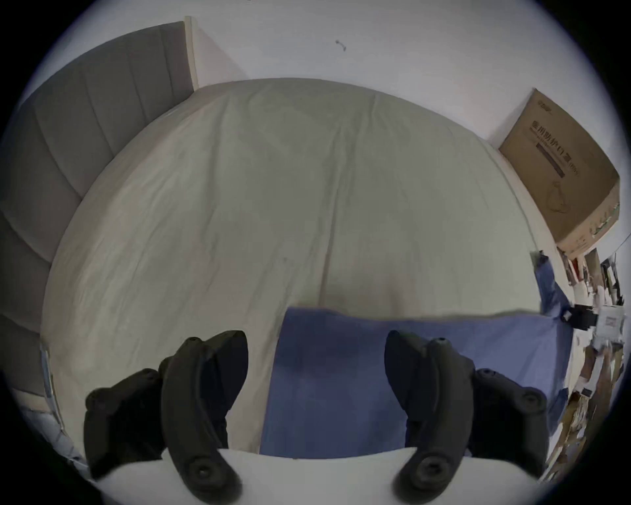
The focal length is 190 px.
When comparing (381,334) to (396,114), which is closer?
(381,334)

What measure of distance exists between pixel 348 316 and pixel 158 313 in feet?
0.55

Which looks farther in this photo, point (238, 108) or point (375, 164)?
point (238, 108)

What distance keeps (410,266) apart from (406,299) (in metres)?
0.04

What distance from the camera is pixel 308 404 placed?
10.6cm

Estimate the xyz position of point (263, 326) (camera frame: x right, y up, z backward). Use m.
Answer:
(-0.040, -0.055, -0.131)

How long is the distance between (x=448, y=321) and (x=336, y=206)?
16.5 cm

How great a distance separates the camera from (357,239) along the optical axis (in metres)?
0.17

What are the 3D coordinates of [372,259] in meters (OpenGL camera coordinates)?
(0.052, -0.006, -0.167)

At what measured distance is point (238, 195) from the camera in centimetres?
18.7

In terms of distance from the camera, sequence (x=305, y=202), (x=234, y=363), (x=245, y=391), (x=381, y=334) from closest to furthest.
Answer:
(x=234, y=363) < (x=245, y=391) < (x=381, y=334) < (x=305, y=202)

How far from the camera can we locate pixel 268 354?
122 millimetres

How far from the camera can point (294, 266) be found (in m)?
0.16

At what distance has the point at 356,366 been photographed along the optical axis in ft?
0.43

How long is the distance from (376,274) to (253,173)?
0.586 ft

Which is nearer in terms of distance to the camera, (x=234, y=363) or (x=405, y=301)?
(x=234, y=363)

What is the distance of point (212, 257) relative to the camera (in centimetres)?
15.2

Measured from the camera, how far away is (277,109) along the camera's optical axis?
1.011 feet

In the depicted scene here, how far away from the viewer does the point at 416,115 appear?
1.376ft

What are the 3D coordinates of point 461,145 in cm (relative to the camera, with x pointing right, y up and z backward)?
(43.0, 31.8, -37.8)

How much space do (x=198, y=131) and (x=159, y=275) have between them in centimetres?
28.9

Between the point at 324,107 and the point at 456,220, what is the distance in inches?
13.80

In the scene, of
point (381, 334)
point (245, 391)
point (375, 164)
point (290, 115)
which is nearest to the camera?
point (245, 391)
